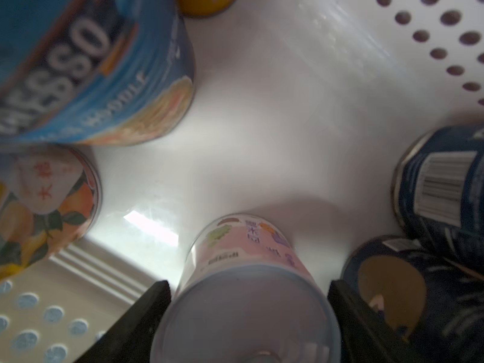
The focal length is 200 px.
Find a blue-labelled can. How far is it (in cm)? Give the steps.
Location: (467, 182)
Endpoints: (466, 124), (466, 265)
Size in the image = 265 - 124 = 141 px
Actual size ≈ 7.5 cm
Depth = focal length * actual size / size in the image = 200 * 7.5 / 141 = 10.6 cm
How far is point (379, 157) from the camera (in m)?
0.144
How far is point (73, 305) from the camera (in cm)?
12.0
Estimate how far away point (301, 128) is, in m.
0.135
